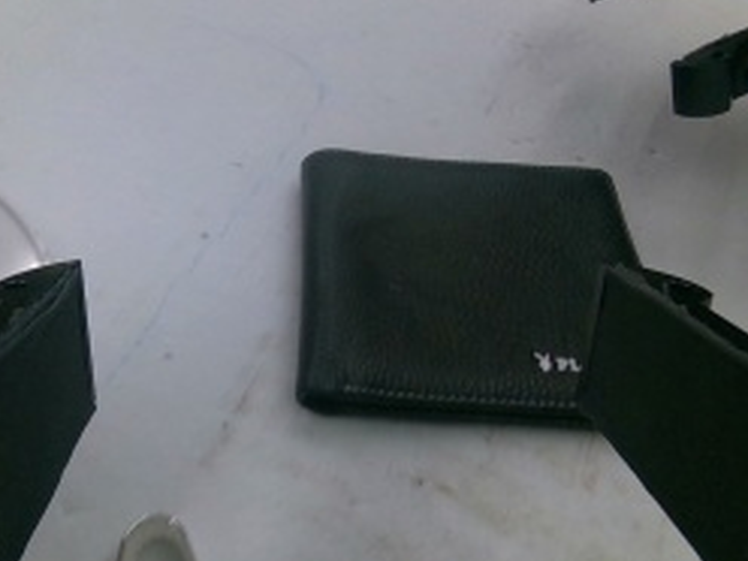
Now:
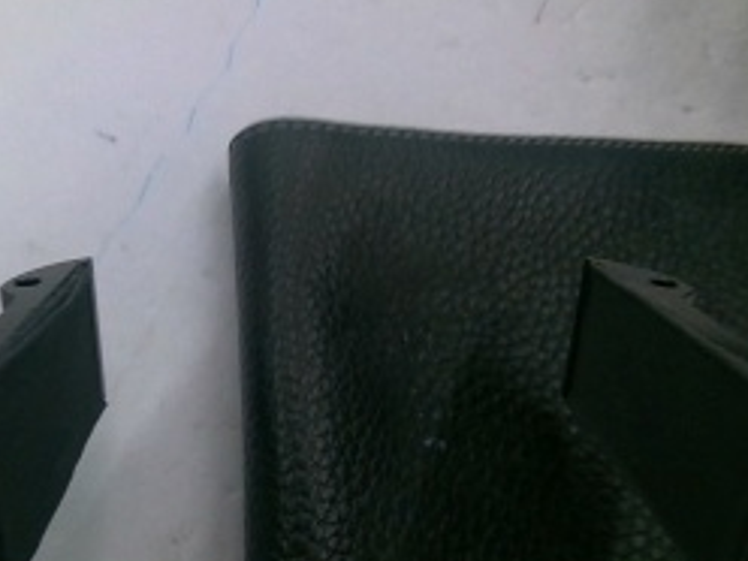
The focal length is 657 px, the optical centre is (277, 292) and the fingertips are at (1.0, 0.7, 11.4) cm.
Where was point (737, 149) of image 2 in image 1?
[588, 171]
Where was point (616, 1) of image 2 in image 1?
[540, 101]
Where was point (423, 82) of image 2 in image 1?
[415, 141]
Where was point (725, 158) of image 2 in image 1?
[579, 175]
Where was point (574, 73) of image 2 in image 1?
[508, 139]
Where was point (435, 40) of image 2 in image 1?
[424, 121]
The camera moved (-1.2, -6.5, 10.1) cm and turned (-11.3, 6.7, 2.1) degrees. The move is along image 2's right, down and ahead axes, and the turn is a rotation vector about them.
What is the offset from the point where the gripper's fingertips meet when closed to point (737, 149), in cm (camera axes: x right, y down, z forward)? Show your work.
In image 1: (588, 171)
Lens distortion: small
Corrected for the turn = (588, 171) rotated by (11.3, -6.7, -2.1) degrees = (506, 29)
Shift in x = 506 - 737 = -231 px
Pixels from centre = 506 - 277 = 229 px
Depth = (focal length · move right - pixels from centre · move ahead) / shift = (657 · (-1.2) - 229 · 10.1) / (-231) = (-788.4 - 2312.9) / (-231) = -3101.3 / (-231) = 13.4 cm
Right of the camera = (x - centre x) · depth / focal length = (737 - 277) · 13.4 / 657 = 9.4 cm
Down from the camera = (y - centre y) · depth / focal length = (149 - 292) · 13.4 / 657 = -2.9 cm
Offset = (right, down, depth) - fingertips = (9.4, -2.9, 13.4) - (1.0, 0.7, 11.4) = (8.4, -3.6, 2.0) cm
Between the fingers? no
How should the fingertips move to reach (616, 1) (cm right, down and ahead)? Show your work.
In image 1: (540, 101)
Lens distortion: small
Corrected for the turn = (540, 101) rotated by (11.3, -6.7, -2.1) degrees = (462, -48)
Shift in x = 462 - 616 = -154 px
Pixels from centre = 462 - 277 = 185 px
Depth = (focal length · move right - pixels from centre · move ahead) / shift = (657 · (-1.2) - 185 · 10.1) / (-154) = (-788.4 - 1868.5) / (-154) = -2656.9 / (-154) = 17.3 cm
Right of the camera ≈ 9.0 cm
Down from the camera ≈ -7.8 cm
Offset = (right, down, depth) - fingertips = (9.0, -7.8, 17.3) - (1.0, 0.7, 11.4) = (8.0, -8.5, 5.9) cm
Between the fingers? no
